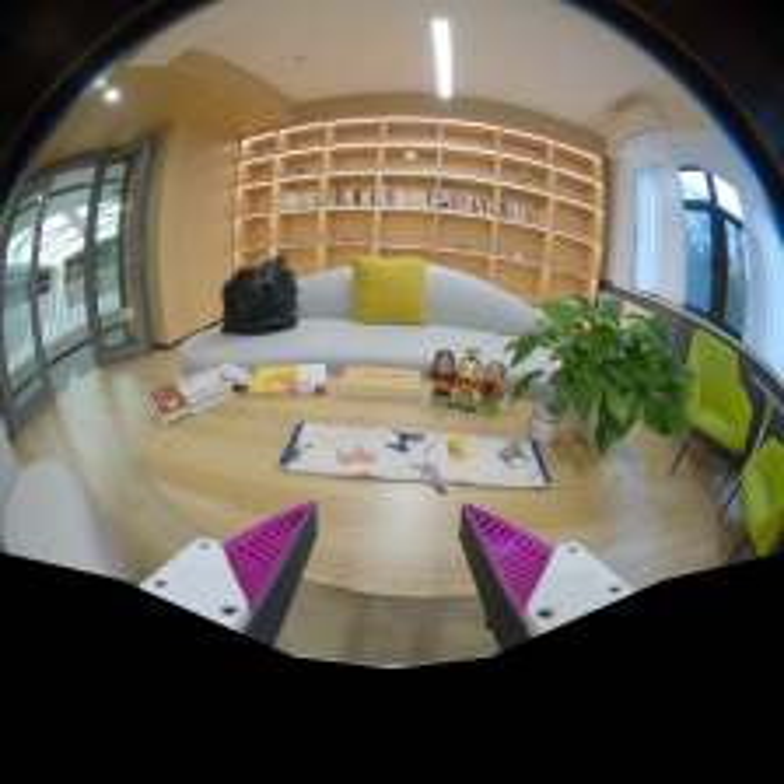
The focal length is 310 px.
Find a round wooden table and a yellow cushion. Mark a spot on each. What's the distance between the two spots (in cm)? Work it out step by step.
Round wooden table: pixel (386, 579), depth ≈ 33.1 cm
Yellow cushion: pixel (390, 292), depth ≈ 154.3 cm
Gap in the image plane ≈ 75.0 cm
Depth gap = 154.3 − 33.1 = 121.2 cm
Straight-line distance = √(gap in the image plane² + depth gap²) = √(75.0² + 121.2²) = 142.5 cm
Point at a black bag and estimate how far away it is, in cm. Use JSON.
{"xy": [260, 299], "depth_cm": 122.8}
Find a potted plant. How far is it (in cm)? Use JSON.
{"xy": [603, 358], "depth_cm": 46.5}
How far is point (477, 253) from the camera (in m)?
2.672
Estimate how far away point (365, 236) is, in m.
2.785
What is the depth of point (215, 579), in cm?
7.0
